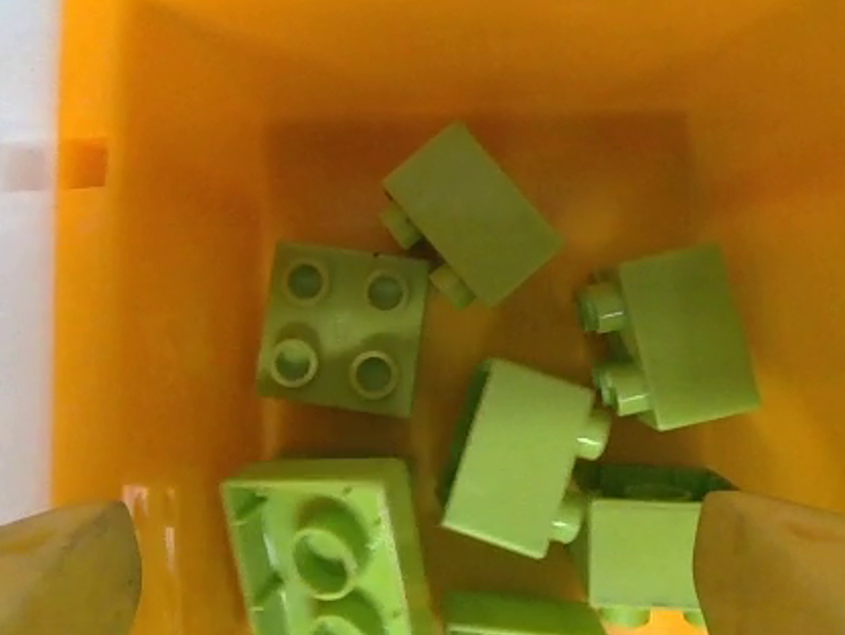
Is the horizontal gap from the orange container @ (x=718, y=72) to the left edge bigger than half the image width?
yes
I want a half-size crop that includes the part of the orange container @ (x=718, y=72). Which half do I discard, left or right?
left
